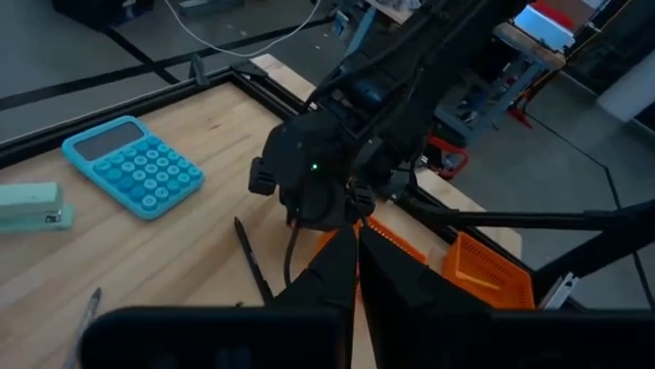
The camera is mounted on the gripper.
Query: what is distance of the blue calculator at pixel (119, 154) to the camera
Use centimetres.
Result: 44.9
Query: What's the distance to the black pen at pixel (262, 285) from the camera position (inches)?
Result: 17.0
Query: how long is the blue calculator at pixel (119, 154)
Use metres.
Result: 0.159
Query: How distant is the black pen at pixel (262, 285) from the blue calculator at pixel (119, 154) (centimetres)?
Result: 26.5
